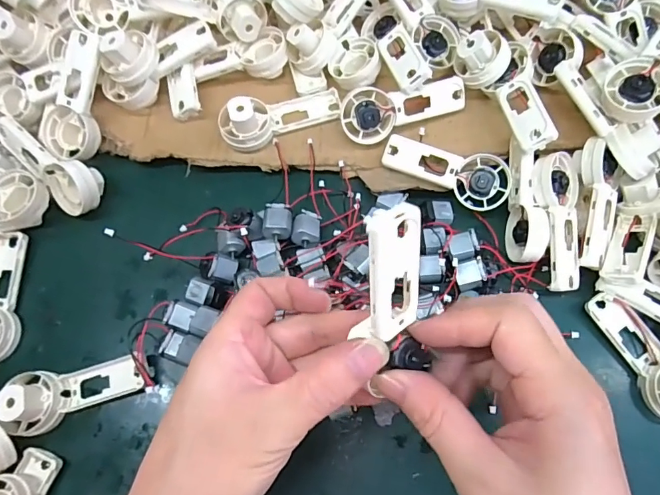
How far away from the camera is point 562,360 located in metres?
0.17

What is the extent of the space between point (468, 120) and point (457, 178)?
0.05 m

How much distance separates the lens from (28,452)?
301mm

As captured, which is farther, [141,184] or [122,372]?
[141,184]

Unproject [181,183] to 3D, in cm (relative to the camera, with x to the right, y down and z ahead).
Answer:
(-11.2, -4.8, 35.7)

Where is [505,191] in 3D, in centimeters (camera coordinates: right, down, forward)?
(12.6, -4.0, 31.2)

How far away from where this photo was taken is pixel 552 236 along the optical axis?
289mm

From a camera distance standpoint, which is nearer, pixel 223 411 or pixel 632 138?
pixel 223 411

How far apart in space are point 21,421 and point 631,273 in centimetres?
39.6

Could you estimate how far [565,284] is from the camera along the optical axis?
0.941 feet

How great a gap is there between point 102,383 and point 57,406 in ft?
0.09

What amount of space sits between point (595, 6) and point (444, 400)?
31.9 centimetres

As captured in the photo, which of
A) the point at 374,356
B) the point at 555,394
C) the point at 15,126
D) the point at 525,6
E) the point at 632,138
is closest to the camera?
the point at 555,394

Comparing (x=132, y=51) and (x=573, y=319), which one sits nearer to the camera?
(x=573, y=319)

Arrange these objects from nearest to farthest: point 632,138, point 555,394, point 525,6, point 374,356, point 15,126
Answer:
point 555,394
point 374,356
point 632,138
point 525,6
point 15,126

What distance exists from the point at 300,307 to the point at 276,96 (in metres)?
0.21

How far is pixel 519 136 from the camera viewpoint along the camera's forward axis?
0.949ft

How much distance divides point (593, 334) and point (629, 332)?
0.03 metres

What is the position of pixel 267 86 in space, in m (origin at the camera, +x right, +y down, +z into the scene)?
(-0.050, -0.133, 0.379)

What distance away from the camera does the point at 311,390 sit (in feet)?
0.60

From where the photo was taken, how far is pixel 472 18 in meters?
0.35

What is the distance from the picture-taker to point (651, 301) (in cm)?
27.3

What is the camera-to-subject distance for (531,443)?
0.16 metres
